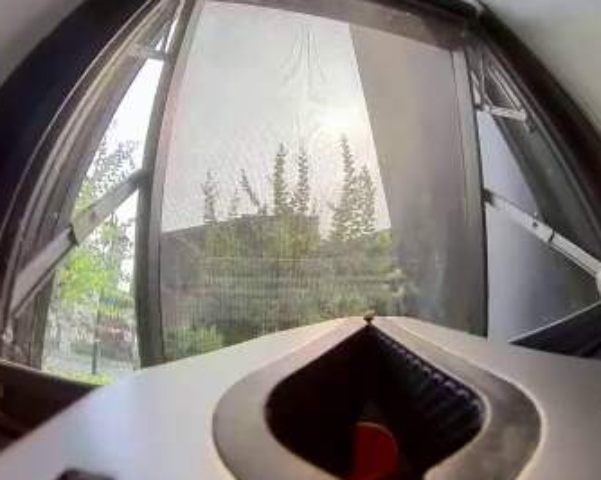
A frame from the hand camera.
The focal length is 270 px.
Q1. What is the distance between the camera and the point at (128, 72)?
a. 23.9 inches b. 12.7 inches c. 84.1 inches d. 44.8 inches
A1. b

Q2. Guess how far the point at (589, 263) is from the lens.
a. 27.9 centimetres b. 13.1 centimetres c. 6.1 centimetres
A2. a

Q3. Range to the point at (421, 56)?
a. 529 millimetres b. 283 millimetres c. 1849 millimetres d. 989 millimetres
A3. a

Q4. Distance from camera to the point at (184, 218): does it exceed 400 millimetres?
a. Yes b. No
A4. a

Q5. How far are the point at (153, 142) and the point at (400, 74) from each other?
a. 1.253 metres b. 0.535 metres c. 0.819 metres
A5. b

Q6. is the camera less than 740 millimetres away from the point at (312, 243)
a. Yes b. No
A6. a

